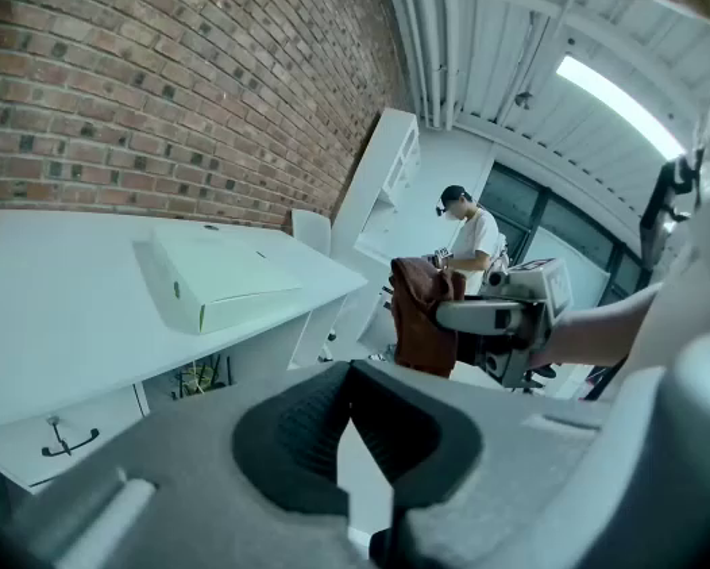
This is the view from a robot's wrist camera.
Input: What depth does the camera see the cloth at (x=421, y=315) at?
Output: About 196 mm
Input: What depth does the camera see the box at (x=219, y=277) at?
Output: About 320 mm
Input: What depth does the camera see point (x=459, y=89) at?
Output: About 1571 mm
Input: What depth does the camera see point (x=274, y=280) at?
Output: About 413 mm
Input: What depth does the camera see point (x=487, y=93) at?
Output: About 1455 mm
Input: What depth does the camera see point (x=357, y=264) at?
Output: About 1595 mm
